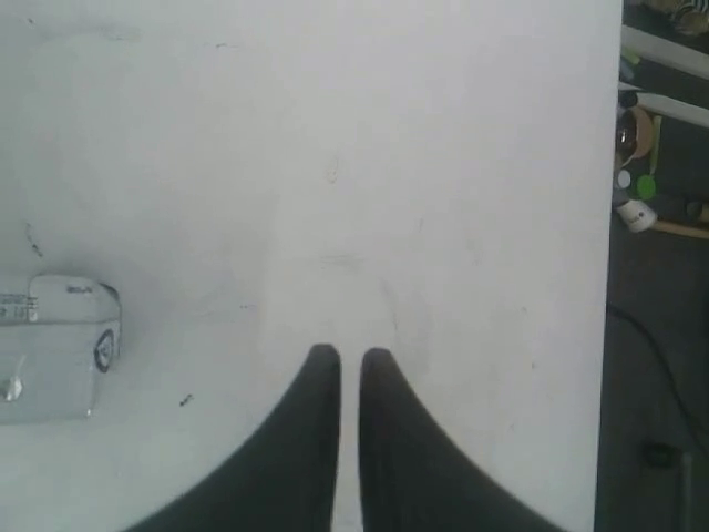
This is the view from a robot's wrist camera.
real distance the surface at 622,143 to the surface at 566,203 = 96 cm
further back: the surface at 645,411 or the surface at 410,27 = The surface at 645,411
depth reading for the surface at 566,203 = 36 cm
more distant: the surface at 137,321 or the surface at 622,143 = The surface at 622,143
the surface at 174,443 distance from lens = 27 cm
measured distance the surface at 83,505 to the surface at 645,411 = 146 cm
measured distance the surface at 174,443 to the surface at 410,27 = 27 cm
